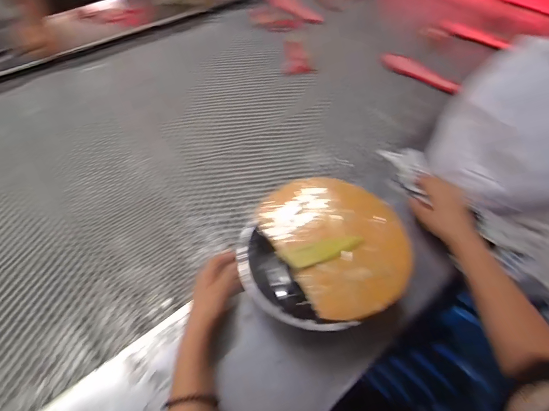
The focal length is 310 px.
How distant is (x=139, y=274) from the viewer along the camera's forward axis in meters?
0.539

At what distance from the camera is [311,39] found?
87.8cm

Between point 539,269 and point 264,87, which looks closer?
point 539,269

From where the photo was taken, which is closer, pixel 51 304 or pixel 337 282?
pixel 337 282

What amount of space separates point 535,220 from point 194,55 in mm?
872

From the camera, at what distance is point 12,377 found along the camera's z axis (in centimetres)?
43.9

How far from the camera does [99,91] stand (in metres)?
0.804

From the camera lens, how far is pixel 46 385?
1.433ft

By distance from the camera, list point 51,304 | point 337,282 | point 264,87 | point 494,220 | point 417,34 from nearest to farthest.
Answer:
point 337,282, point 51,304, point 494,220, point 264,87, point 417,34

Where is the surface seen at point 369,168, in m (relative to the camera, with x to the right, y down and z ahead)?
(0.205, -0.081, 0.684)

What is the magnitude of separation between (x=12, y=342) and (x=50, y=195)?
0.284 metres

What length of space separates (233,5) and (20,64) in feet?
2.351

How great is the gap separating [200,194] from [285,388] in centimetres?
38.5

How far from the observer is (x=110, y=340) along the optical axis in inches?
18.87

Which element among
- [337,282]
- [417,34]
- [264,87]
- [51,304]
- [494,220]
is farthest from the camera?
[417,34]

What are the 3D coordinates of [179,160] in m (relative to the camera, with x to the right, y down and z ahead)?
(-0.213, -0.101, 0.688)

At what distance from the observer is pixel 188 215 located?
2.015 ft

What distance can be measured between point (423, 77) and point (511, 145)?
0.419m

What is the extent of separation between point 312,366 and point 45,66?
1143 mm

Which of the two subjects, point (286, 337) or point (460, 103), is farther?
point (460, 103)

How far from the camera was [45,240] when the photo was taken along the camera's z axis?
569mm

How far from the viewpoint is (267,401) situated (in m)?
0.409

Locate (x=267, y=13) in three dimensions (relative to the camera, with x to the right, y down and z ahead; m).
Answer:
(-0.025, -0.648, 1.051)
